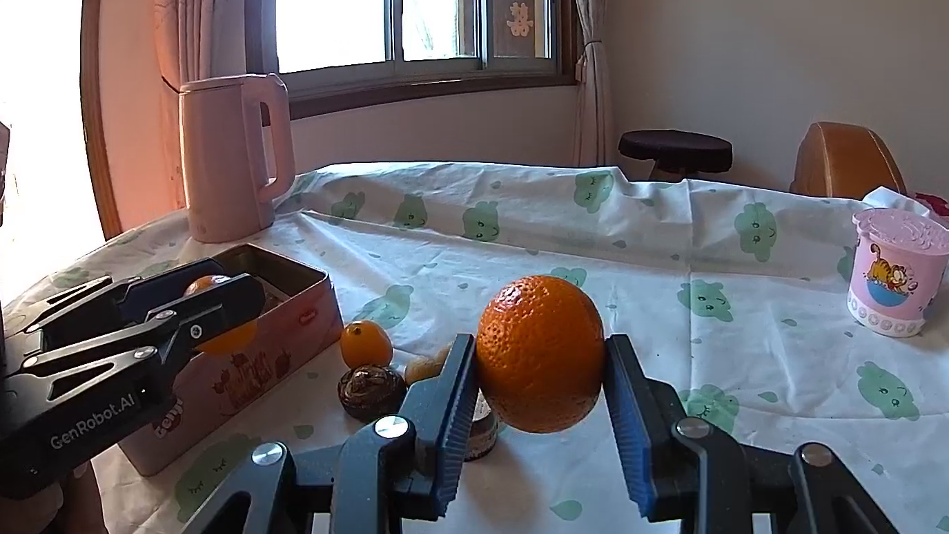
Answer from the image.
Quick check: width of the small orange fruit at (x=538, y=341)? Reply in plain English.
Answer: 3.4 cm
Find the depth of the box at (x=300, y=316). Reply in plain English.
Answer: Roughly 25.0 cm from the viewpoint.
Camera distance of the dark round fruit at (x=369, y=392)? Reply in plain English.
Answer: That's 20.9 cm.
